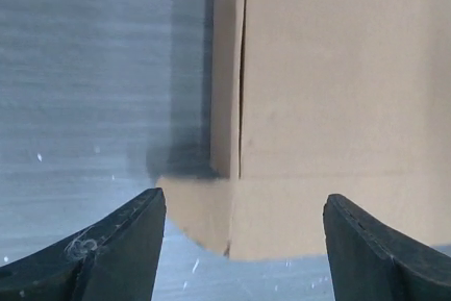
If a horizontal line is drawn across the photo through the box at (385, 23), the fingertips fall below it.
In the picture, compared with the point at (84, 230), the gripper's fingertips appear higher.
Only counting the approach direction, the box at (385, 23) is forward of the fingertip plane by 15.1 cm.
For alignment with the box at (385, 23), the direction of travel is right.
